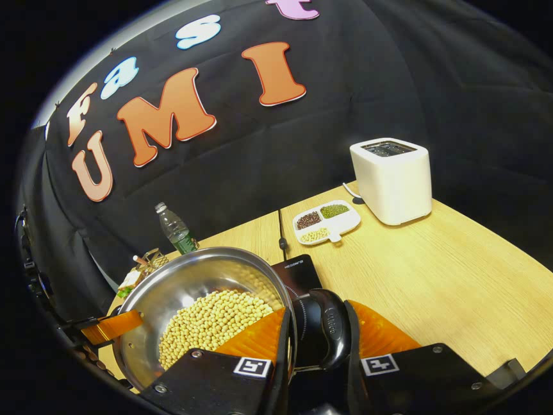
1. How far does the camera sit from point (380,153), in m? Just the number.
0.322
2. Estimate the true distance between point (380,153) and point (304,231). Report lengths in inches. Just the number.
9.9
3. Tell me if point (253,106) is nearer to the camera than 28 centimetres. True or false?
False
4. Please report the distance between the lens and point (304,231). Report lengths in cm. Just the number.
45.3
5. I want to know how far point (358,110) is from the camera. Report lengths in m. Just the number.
0.569
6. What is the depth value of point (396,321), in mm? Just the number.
187
